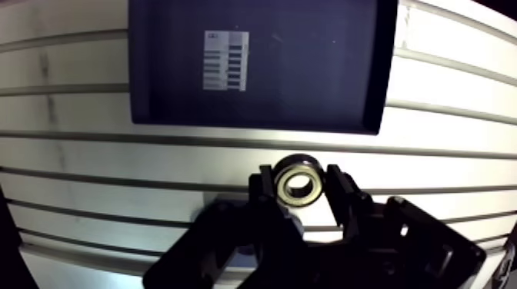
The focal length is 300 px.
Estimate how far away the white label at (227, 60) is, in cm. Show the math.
Physical span ≈ 3.5 cm
Edge pixels: (204, 59), (247, 61)
Span in pixels = √((247 − 204)² + (61 − 59)²) = 43 px
Depth = focal length × physical span / span in pixels = 300 × 3.5 / 43 = 24.4 cm
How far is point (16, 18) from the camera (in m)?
0.212
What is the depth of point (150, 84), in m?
0.224
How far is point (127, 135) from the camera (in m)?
0.271
